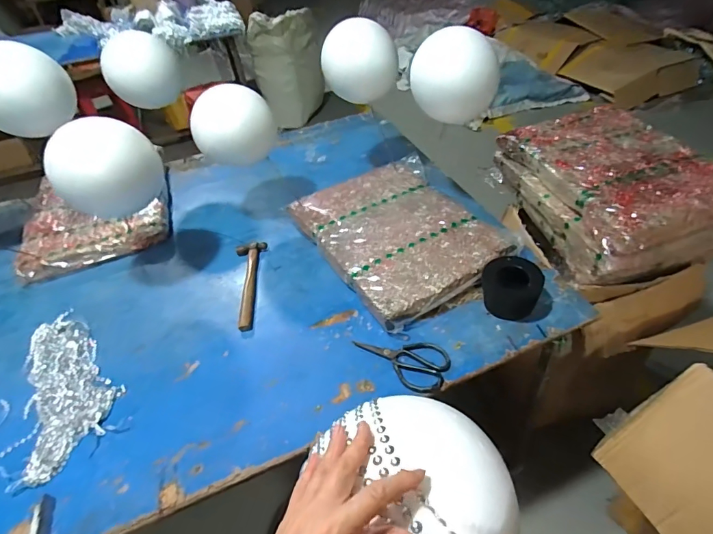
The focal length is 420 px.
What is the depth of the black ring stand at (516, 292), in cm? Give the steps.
Edges: (514, 255), (513, 321)
Real size ≈ 13.1 cm
Size in the image = sqrt((514 - 513)^2 + (321 - 255)^2) = 66 px
Distance from the camera = focal length * real size / size in the image = 420 * 13.1 / 66 = 83.4 cm
